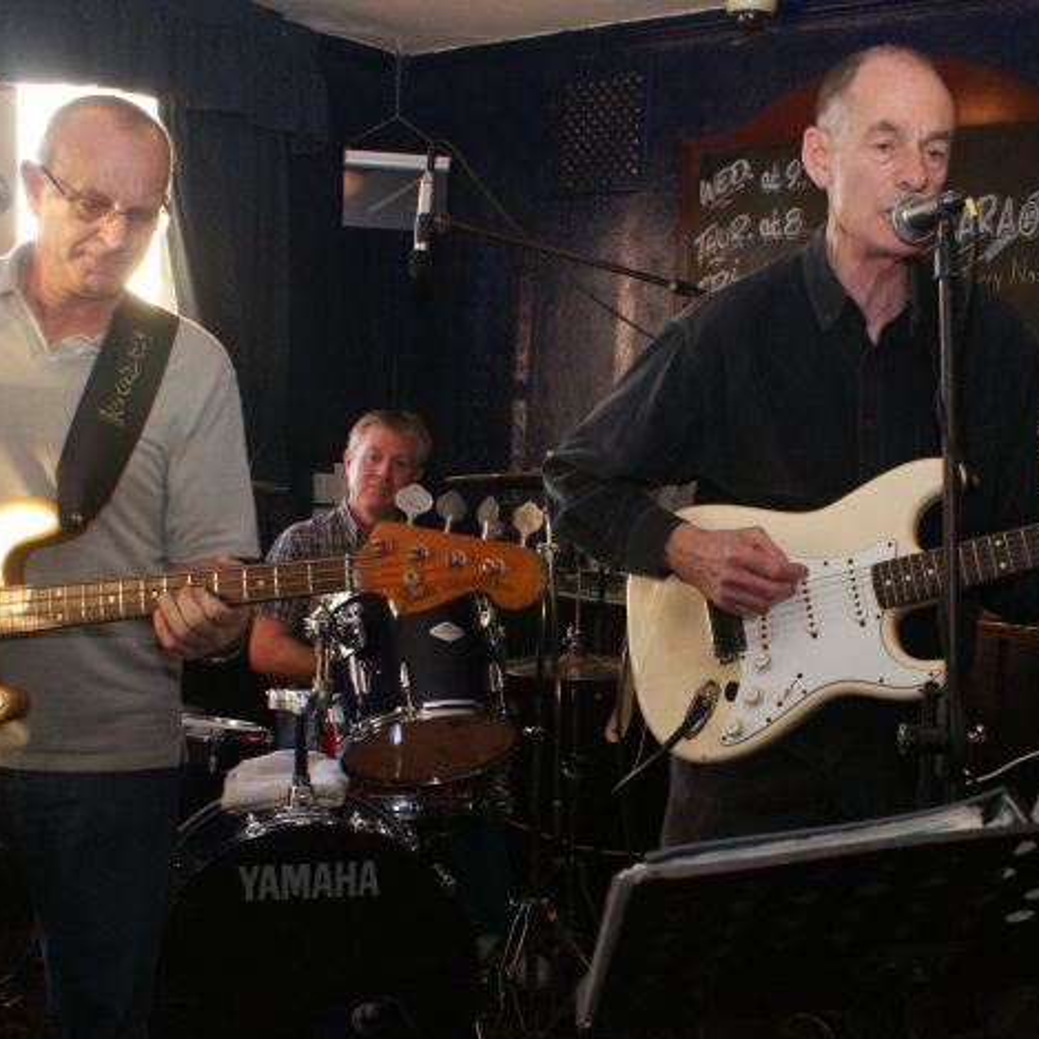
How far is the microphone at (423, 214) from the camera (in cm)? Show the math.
Opposite edges: (433, 154), (418, 277)
Physical size parallel to the image plane ≈ 36.1 cm
Apparent size = √((433 − 418)² + (277 − 154)²) = 124 px
Focal length ≈ 1450 px
Distance from the camera = focal length × physical size ÷ apparent size = 1450 × 36.1 ÷ 124 = 422.1 cm
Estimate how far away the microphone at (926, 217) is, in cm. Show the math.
Opposite edges: (891, 224), (972, 210)
Physical size parallel to the image plane ≈ 10.1 cm
Apparent size = √((972 − 891)² + (224 − 210)²) = 82 px
Distance from the camera = focal length × physical size ÷ apparent size = 1450 × 10.1 ÷ 82 = 178.6 cm
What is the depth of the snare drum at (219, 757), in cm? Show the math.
Opposite edges: (186, 713), (186, 817)
Physical size parallel to the image plane ≈ 26.1 cm
Apparent size = 817 − 713 = 104 px
Distance from the camera = focal length × physical size ÷ apparent size = 1450 × 26.1 ÷ 104 = 363.9 cm
